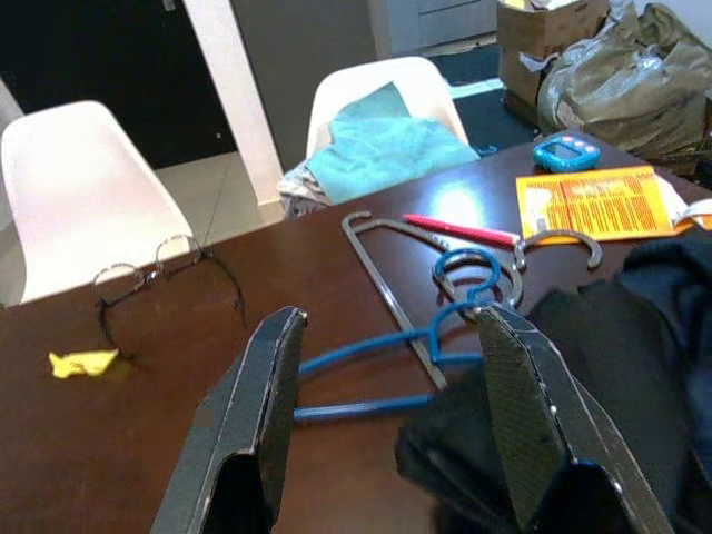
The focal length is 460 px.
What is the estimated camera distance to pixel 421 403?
32.1 cm

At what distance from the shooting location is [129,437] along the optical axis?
362 millimetres

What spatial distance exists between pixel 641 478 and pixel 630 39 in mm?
1841

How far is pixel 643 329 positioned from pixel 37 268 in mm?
1226

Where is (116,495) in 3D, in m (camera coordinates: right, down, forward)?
(-0.176, 0.166, 0.327)

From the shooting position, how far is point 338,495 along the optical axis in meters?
0.285

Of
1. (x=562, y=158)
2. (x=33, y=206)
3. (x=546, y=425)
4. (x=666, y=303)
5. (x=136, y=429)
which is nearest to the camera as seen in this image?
(x=546, y=425)

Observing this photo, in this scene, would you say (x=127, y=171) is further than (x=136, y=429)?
Yes

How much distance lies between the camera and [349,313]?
1.375 feet

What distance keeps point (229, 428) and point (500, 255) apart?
410 millimetres

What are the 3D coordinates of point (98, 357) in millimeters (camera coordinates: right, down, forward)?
(-249, 88, 431)

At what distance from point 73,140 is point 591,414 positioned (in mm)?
1202

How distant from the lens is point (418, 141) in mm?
835

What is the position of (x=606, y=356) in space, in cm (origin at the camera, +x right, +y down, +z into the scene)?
(12.4, 4.6, 22.7)

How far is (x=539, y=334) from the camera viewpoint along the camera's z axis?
0.090 metres

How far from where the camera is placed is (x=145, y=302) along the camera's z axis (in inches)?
19.31

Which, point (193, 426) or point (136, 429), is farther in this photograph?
point (136, 429)

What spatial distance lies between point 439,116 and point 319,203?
30.9 centimetres

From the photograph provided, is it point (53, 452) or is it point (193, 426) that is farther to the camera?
point (53, 452)

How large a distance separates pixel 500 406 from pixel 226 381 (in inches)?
2.14

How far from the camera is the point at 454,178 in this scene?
1.893ft

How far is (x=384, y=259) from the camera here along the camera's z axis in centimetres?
47.2

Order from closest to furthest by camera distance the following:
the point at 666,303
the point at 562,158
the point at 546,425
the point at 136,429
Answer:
the point at 546,425 < the point at 666,303 < the point at 136,429 < the point at 562,158
